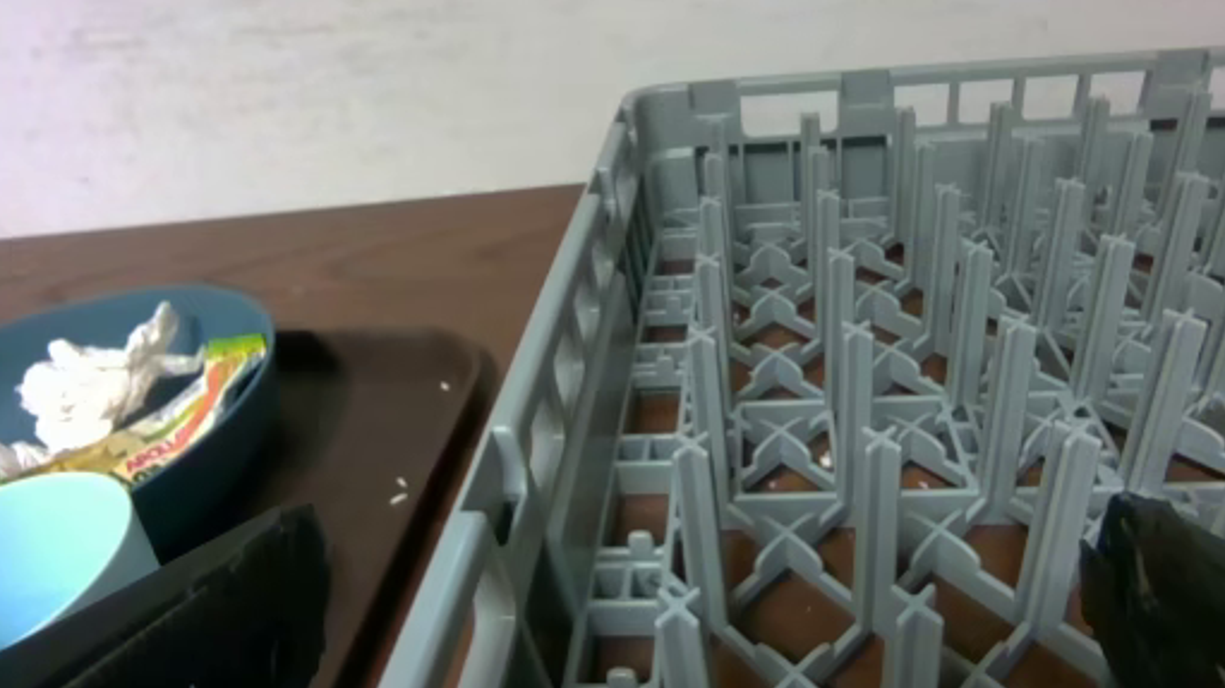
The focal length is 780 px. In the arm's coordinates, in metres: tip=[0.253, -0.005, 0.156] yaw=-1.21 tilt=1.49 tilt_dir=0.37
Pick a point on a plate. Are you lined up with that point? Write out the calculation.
Plate: at (212, 456)
Going straight down, the gripper lands: below the image
Gap right in the image ≈ -0.211 m
Gap up in the image ≈ 0.169 m
Image right, in the arm's axes = (cos(yaw), sin(yaw)) = (cos(-1.21), sin(-1.21)) = (0.353, -0.936)
Image up, in the arm's axes = (-sin(yaw), cos(yaw)) = (0.936, 0.353)
Move = gap right × image right + gap up × image up = -0.211 × (0.353, -0.936) + 0.169 × (0.936, 0.353) = (0.084, 0.257) m
Target = tip + move = (0.253, -0.005) + (0.084, 0.257) = (0.337, 0.252) m
Length of the move = √(0.084² + 0.257²) = 0.270 m
Lined up (within 0.02 m)? 0.270 ≥ 0.02, so no
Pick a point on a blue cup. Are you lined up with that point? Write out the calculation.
Blue cup: at (20, 552)
Going straight down, the gripper lands: below the image
Gap right in the image ≈ -0.219 m
Gap up in the image ≈ 0.097 m
Image right, in the arm's axes = (cos(yaw), sin(yaw)) = (cos(-1.21), sin(-1.21)) = (0.353, -0.936)
Image up, in the arm's axes = (-sin(yaw), cos(yaw)) = (0.936, 0.353)
Move = gap right × image right + gap up × image up = -0.219 × (0.353, -0.936) + 0.097 × (0.936, 0.353) = (0.013, 0.239) m
Target = tip + move = (0.253, -0.005) + (0.013, 0.239) = (0.266, 0.234) m
Length of the move = √(0.013² + 0.239²) = 0.239 m
Lined up (within 0.02 m)? 0.239 ≥ 0.02, so no
